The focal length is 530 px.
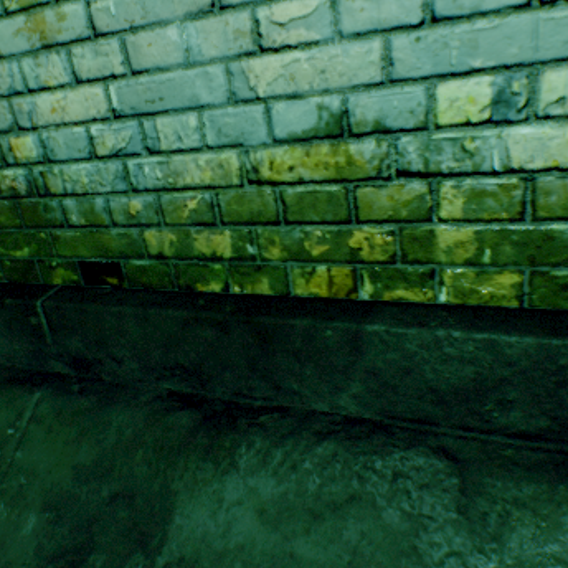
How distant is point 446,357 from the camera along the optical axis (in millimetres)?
1112

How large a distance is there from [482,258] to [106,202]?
0.88 metres

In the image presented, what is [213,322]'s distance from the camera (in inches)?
49.0

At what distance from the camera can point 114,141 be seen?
3.97 ft

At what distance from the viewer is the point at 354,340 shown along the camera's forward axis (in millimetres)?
1155

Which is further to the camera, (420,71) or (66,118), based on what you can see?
(66,118)

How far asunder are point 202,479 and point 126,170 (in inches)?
29.0

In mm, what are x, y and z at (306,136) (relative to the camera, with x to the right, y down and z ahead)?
(40, -306, 1081)

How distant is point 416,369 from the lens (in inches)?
45.0

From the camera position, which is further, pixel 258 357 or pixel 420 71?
pixel 258 357

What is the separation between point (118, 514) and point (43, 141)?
3.02 feet

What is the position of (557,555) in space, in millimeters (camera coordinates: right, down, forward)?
(433, 437, 1003)

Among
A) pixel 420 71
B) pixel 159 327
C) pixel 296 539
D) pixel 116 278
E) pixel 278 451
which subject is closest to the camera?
pixel 420 71

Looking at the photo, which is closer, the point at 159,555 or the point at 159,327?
the point at 159,555

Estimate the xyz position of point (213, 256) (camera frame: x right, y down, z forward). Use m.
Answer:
(-0.18, -0.07, 1.29)

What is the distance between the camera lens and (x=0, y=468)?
132cm

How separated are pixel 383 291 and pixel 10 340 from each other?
1.09 m

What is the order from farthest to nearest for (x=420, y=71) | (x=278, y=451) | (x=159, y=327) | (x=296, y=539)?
(x=159, y=327) → (x=278, y=451) → (x=296, y=539) → (x=420, y=71)

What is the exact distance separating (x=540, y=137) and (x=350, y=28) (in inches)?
15.0

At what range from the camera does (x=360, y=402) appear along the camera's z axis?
1224 millimetres

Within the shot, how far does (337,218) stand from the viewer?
1.15 meters

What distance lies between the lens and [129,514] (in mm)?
1190

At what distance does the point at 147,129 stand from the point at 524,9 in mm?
760
